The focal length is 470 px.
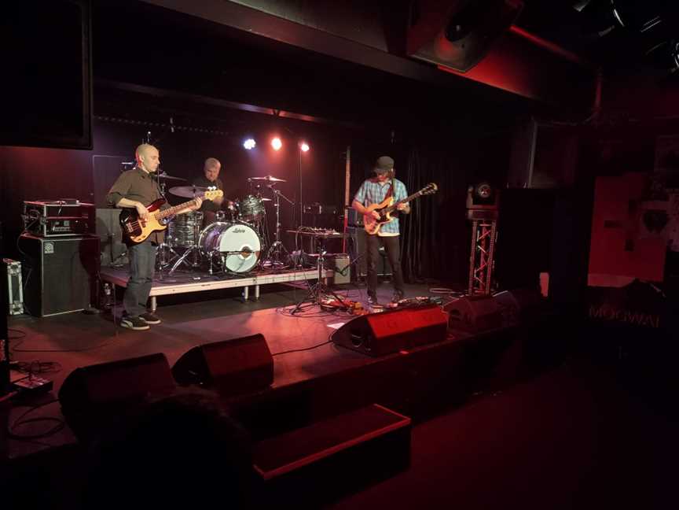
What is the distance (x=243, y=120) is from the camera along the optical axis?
27.5 feet

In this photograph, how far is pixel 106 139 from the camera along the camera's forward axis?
7.84 meters

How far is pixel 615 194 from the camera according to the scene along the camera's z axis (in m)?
5.06

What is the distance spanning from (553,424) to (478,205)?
4.23 m

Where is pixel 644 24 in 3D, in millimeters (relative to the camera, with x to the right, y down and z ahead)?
(3064, -2313, 4746)

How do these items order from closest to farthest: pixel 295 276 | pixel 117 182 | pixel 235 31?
pixel 235 31 → pixel 117 182 → pixel 295 276

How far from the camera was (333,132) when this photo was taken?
9.38 metres

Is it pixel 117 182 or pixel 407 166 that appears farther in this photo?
pixel 407 166

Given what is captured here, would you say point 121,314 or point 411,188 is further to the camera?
point 411,188

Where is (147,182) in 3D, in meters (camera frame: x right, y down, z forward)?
(-2.07, -0.78, 5.09)

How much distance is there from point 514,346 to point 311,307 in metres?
2.69

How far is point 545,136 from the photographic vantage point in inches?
252

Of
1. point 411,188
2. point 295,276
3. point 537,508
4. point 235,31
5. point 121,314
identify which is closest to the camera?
point 537,508

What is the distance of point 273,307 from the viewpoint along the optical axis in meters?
6.44

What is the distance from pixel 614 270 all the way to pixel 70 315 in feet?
20.7

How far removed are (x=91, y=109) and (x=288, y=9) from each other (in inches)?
70.8

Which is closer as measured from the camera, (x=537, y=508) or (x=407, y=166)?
(x=537, y=508)

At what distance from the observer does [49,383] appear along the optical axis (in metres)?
3.10

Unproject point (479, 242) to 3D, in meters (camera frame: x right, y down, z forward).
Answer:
(2.35, -0.22, 7.91)

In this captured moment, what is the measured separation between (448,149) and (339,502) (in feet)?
23.9

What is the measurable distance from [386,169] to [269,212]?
4.26m

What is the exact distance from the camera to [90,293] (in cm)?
612

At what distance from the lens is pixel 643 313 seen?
16.1 ft
